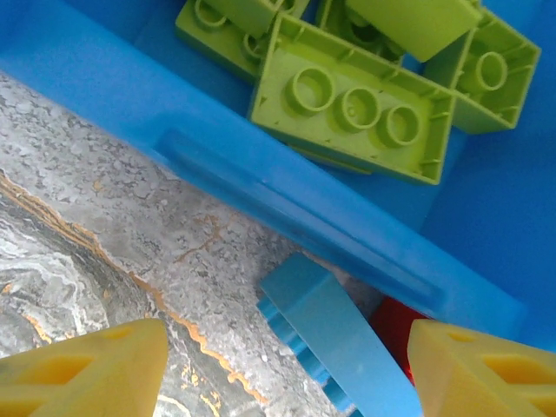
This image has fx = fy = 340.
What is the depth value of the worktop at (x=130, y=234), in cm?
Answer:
about 11.2 centimetres
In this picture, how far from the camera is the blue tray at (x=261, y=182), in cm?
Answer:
about 6.7 centimetres
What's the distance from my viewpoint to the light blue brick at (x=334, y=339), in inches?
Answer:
about 4.0 inches
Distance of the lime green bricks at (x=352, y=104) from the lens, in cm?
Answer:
about 10.6 centimetres
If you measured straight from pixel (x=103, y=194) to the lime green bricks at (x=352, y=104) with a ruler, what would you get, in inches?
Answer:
about 3.3 inches
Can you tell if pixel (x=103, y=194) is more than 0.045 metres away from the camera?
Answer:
yep
